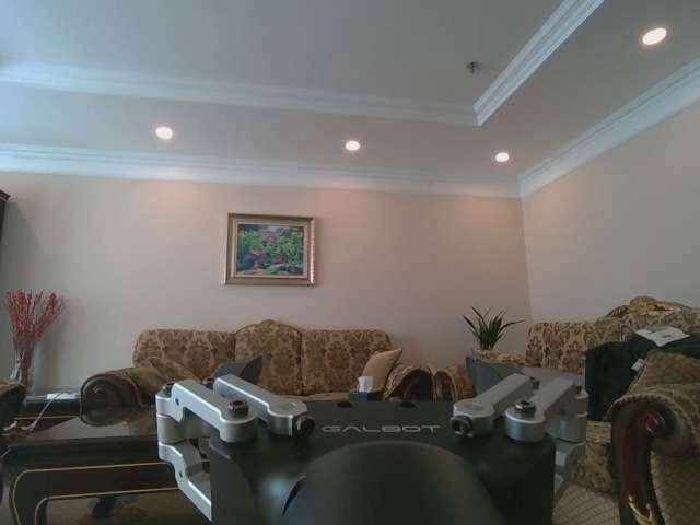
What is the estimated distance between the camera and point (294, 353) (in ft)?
11.147

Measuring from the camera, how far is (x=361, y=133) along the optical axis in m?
3.437

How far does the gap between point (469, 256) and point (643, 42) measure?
2.168 metres

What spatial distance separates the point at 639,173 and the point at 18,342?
15.360 feet

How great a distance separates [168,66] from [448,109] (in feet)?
6.565

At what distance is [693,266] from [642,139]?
993mm

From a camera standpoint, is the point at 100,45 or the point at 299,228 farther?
the point at 299,228

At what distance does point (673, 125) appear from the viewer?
279.5 centimetres

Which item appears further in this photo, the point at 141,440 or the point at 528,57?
the point at 528,57

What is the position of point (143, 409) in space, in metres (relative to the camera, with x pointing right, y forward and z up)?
(-1.027, 2.169, -0.734)

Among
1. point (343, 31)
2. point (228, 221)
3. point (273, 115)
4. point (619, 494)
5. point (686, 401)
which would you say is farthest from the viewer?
point (228, 221)

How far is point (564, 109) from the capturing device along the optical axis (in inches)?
122.53

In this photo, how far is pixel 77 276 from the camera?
11.315ft

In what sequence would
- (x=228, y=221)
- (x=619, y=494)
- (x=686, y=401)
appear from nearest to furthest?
(x=686, y=401) → (x=619, y=494) → (x=228, y=221)

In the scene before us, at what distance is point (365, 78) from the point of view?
2898 millimetres

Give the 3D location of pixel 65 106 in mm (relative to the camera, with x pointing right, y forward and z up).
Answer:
(-1964, 2968, 1122)

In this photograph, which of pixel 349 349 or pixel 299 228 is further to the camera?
pixel 299 228

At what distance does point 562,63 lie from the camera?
257.9 cm

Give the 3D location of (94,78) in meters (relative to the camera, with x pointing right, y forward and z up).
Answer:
(-1.638, 2.767, 1.232)

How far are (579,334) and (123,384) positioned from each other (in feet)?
9.006

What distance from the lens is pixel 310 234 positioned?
387.3cm

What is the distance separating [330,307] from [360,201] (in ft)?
3.432

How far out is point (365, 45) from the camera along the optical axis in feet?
8.433
